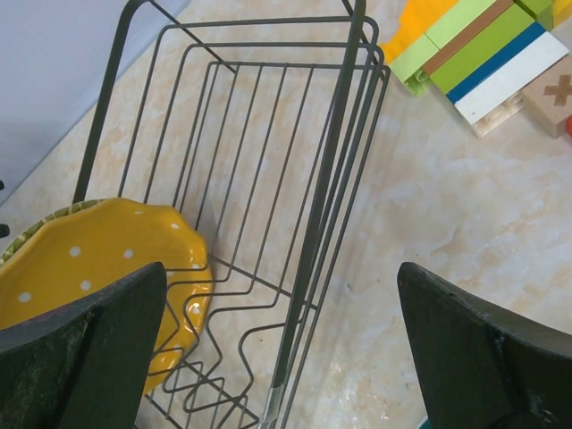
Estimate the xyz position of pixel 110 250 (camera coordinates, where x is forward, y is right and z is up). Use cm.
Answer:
(31.4, -14.2, -2.9)

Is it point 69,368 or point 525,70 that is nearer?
point 69,368

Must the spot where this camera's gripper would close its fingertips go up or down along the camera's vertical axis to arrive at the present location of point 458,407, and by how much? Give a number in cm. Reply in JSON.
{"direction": "down", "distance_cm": 2.7}

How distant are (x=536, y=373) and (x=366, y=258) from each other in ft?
0.794

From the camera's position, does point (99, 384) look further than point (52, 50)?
No

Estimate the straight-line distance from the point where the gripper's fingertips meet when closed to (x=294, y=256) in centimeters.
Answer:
19.9

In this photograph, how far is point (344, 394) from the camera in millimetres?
303

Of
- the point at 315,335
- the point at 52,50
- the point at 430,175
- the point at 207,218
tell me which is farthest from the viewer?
the point at 52,50

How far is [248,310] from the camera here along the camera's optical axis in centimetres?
36.9

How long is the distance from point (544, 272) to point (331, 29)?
0.268 meters

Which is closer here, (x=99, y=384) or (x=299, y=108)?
(x=99, y=384)

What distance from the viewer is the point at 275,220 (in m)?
0.365

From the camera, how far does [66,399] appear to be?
0.267 feet

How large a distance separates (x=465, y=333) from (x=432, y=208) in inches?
7.98

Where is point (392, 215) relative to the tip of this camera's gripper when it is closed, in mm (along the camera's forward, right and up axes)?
(150, 84, 20)

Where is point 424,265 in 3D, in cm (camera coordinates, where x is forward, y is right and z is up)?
(28.0, 10.2, -3.8)

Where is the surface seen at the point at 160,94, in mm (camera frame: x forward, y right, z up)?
(499, -161, 154)

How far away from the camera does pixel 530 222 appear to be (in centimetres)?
24.5

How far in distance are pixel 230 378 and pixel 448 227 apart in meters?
0.246

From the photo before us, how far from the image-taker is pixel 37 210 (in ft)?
2.199

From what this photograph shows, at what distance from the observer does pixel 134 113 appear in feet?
1.732

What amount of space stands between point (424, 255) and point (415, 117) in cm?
10.7

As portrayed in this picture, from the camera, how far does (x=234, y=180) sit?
403mm

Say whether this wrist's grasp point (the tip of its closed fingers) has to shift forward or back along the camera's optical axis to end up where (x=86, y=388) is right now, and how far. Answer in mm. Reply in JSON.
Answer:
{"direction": "back", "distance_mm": 60}

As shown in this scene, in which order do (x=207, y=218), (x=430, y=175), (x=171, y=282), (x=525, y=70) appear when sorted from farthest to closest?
(x=207, y=218) → (x=171, y=282) → (x=430, y=175) → (x=525, y=70)

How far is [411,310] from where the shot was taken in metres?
0.131

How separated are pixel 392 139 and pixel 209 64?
246 mm
